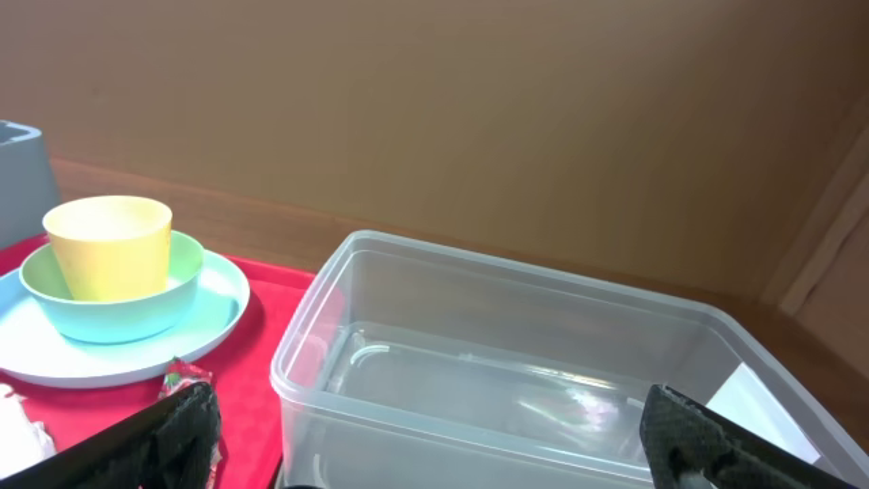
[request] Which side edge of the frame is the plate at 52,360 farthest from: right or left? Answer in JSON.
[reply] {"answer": "right"}
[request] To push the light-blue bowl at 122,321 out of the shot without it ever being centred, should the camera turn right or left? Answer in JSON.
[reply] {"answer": "right"}
